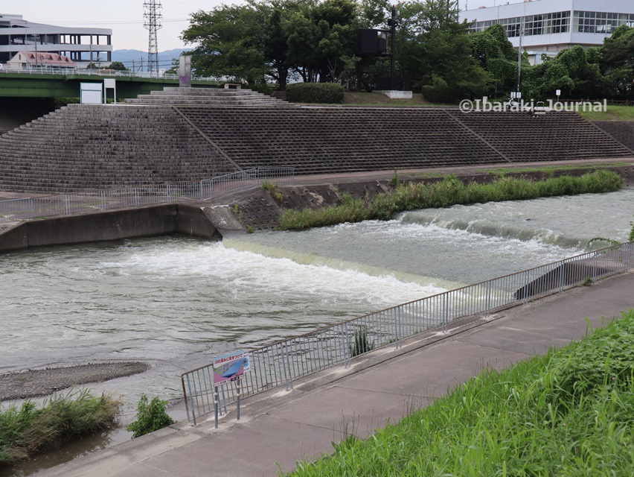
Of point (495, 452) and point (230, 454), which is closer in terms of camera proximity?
point (495, 452)

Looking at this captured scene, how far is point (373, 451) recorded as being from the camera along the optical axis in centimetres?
769

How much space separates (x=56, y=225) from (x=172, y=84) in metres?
42.5

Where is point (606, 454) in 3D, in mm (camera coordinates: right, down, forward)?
(2680, 1992, 6723)

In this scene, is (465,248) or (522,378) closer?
(522,378)

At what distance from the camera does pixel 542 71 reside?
78.9 meters

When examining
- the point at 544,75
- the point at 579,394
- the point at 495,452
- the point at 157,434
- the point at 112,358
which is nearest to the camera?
the point at 495,452

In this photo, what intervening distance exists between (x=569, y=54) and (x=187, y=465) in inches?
3058

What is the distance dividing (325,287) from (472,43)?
59000 millimetres

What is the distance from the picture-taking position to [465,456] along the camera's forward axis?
6.79 meters

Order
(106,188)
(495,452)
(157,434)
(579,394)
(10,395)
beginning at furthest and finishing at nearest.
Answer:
(106,188) → (10,395) → (157,434) → (579,394) → (495,452)

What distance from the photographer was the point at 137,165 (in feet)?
128

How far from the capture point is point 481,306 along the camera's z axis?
1909cm

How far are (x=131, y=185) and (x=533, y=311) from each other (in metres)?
26.3

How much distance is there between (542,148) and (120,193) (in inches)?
1309

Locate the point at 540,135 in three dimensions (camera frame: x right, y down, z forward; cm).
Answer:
(1772, -817, 5762)

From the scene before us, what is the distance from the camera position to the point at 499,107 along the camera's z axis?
64.6 m

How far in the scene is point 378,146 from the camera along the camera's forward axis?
158 feet

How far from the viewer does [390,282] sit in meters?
23.8

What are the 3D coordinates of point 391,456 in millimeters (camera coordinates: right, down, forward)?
(778, 2263, 7559)

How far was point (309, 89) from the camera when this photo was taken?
59.3m

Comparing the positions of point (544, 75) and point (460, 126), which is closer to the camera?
point (460, 126)

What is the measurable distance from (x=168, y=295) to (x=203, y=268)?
387 cm
